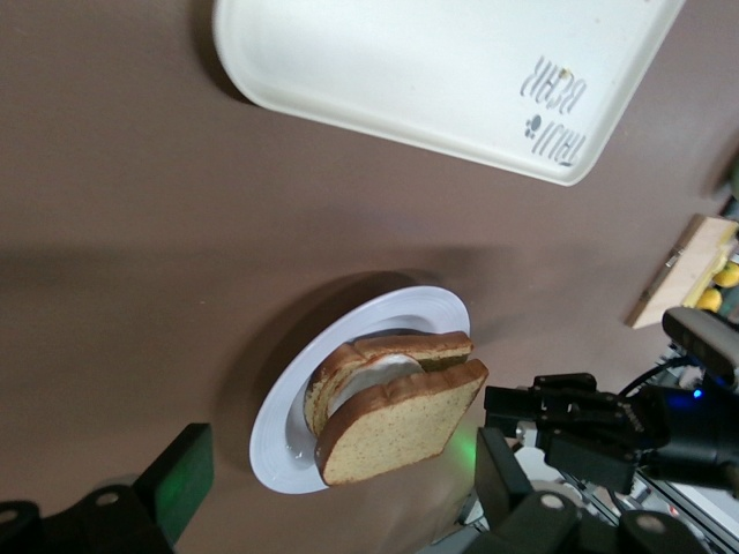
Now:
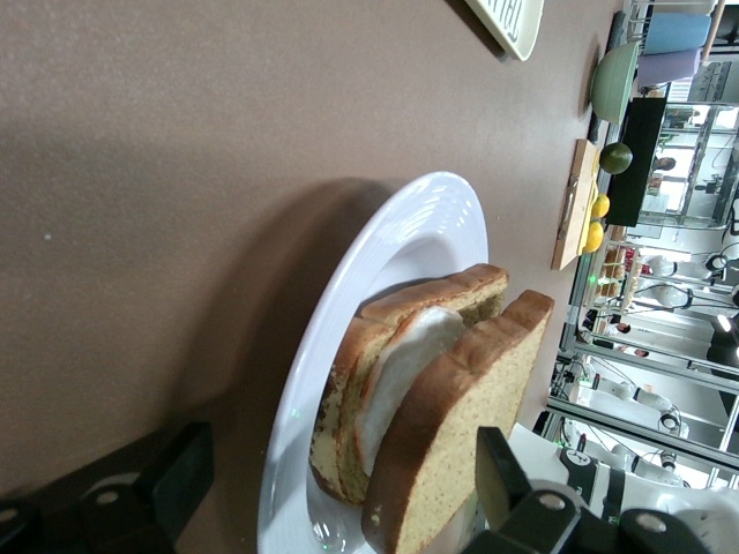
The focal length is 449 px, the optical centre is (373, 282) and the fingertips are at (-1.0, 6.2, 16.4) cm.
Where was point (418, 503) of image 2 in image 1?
[341, 455]
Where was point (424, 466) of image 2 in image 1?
[343, 437]
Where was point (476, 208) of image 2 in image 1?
[457, 303]
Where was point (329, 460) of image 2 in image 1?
[309, 414]
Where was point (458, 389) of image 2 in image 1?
[371, 407]
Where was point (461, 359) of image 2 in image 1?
[387, 391]
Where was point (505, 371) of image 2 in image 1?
[421, 406]
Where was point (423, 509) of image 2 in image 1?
[346, 460]
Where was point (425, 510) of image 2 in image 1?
[348, 461]
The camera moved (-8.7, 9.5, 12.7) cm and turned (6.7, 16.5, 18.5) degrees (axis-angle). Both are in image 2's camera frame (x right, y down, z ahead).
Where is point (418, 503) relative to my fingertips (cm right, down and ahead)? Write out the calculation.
Match in image 1: (341, 455)
Lens distortion: small
With the camera's turn undone = (341, 455) rotated by (-6.7, -16.5, -18.5) degrees = (275, 551)
Parallax in x = 275 - 418 = -143 px
Pixels from centre = 275 - 373 = -98 px
Depth = (focal length * move right - pixels from centre * move ahead) / parallax = (449 * (-8.7) - (-98) * 12.7) / (-143) = (-3906.3 - (-1244.6)) / (-143) = -2661.7 / (-143) = 18.6 cm
Right of the camera = (x - centre x) * depth / focal length = (418 - 373) * 18.6 / 449 = 1.9 cm
Down from the camera = (y - centre y) * depth / focal length = (503 - 282) * 18.6 / 449 = 9.2 cm
Offset = (right, down, depth) - fingertips = (1.9, 9.2, 18.6) - (-1.0, 6.2, 16.4) = (2.9, 3.0, 2.2) cm
Between the fingers? no
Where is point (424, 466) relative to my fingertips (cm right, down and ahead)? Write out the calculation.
Match in image 1: (343, 437)
Lens distortion: small
With the camera's turn undone = (343, 437) rotated by (-6.7, -16.5, -18.5) degrees = (271, 531)
Parallax in x = 271 - 424 = -153 px
Pixels from centre = 271 - 373 = -102 px
Depth = (focal length * move right - pixels from centre * move ahead) / parallax = (449 * (-8.7) - (-102) * 12.7) / (-153) = (-3906.3 - (-1295.4)) / (-153) = -2610.9 / (-153) = 17.1 cm
Right of the camera = (x - centre x) * depth / focal length = (424 - 373) * 17.1 / 449 = 1.9 cm
Down from the camera = (y - centre y) * depth / focal length = (466 - 282) * 17.1 / 449 = 7.0 cm
Offset = (right, down, depth) - fingertips = (1.9, 7.0, 17.1) - (-1.0, 6.2, 16.4) = (2.9, 0.8, 0.7) cm
Between the fingers? maybe
